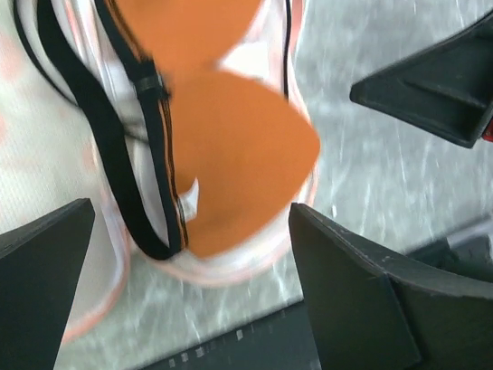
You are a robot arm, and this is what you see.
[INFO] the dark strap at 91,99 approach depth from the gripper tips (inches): 4
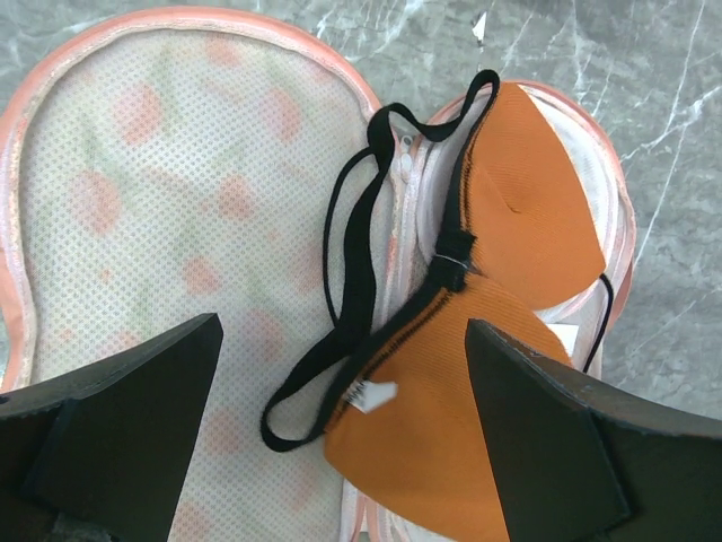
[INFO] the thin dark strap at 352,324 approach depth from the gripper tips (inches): 2
